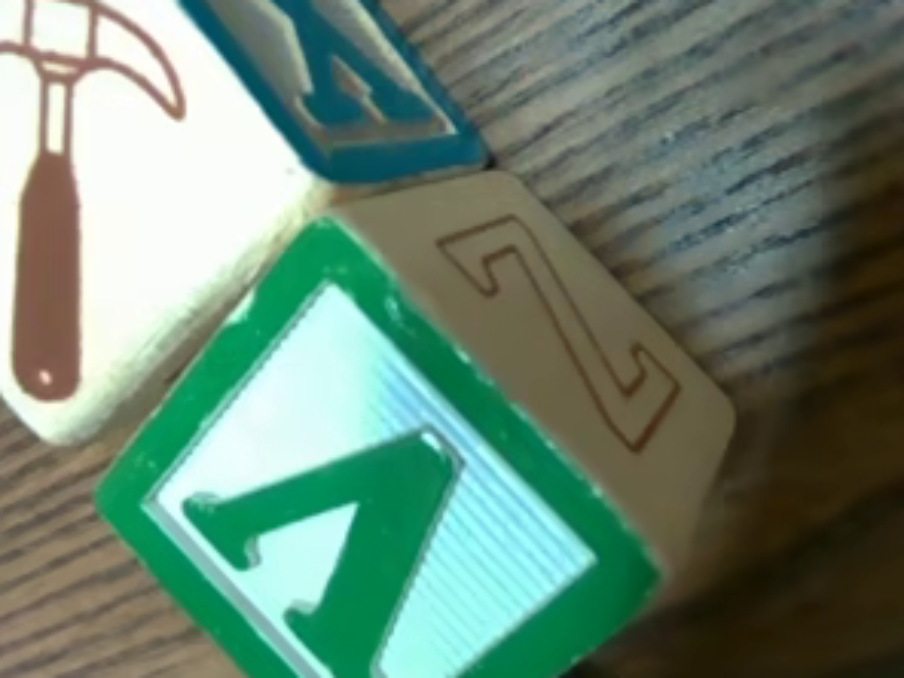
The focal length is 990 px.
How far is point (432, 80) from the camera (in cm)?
8.6
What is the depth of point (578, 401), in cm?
6.4
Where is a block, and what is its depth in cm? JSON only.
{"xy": [401, 490], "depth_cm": 6.2}
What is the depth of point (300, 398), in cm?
6.3
